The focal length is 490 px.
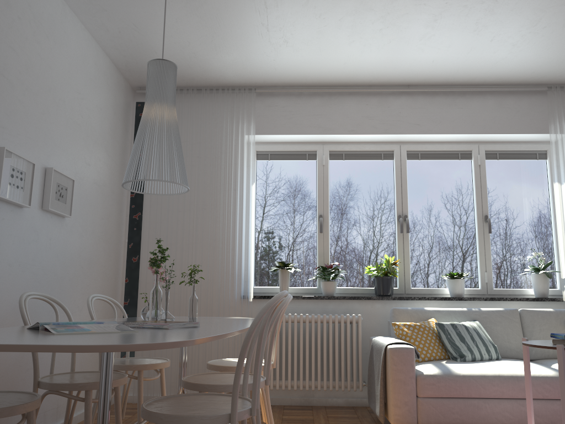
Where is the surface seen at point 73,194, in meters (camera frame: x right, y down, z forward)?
(-1.46, -0.18, 3.40)

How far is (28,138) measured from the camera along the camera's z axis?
2923 mm

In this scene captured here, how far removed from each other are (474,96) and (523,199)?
1093 millimetres

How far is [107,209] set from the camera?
4.12 meters

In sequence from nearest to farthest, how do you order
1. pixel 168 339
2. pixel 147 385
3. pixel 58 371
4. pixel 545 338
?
1. pixel 168 339
2. pixel 58 371
3. pixel 545 338
4. pixel 147 385

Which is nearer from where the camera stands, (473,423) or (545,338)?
(473,423)

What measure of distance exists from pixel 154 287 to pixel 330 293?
229 centimetres

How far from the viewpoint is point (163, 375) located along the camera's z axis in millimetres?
3080

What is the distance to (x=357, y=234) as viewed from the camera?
4.72m

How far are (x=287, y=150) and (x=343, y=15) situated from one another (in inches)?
63.1

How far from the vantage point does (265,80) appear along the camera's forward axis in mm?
4542

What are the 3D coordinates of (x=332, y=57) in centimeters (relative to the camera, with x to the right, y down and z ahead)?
(42, -137, 411)

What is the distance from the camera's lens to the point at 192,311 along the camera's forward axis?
2.44 meters

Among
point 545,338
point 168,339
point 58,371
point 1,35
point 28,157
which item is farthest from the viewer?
point 545,338

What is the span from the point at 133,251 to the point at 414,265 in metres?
2.64

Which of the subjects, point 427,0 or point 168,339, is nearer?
point 168,339

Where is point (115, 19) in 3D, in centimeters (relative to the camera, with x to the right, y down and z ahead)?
(-122, -147, 357)

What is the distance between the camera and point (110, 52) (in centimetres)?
406

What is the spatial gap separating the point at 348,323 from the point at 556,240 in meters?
2.19

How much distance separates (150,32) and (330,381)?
3.13 metres

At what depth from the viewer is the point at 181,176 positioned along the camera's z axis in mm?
2129

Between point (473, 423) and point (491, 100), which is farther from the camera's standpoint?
point (491, 100)

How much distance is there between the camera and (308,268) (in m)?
4.69
